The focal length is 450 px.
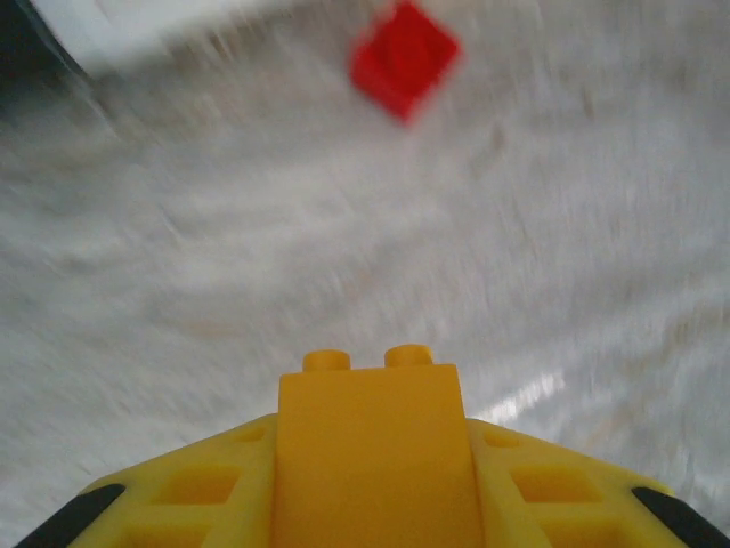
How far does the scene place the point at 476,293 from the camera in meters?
0.19

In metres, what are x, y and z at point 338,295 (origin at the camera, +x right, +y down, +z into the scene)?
(-0.013, 0.008, 0.179)

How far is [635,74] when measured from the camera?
20.4cm

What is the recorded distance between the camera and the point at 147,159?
0.557 feet

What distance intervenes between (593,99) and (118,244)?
0.687ft

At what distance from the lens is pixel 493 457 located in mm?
71

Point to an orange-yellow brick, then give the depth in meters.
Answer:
(371, 434), 0.078 meters

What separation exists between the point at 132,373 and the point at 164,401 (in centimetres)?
1.6

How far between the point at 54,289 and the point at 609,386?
8.96 inches

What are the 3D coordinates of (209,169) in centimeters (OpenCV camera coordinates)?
(-6.3, -4.1, 17.3)

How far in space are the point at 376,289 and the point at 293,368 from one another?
4.5cm

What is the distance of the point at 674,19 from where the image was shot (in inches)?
8.21

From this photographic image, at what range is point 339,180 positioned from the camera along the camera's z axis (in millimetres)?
181

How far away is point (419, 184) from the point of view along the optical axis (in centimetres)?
18.6

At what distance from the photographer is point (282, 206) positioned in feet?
0.58

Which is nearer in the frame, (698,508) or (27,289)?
(27,289)
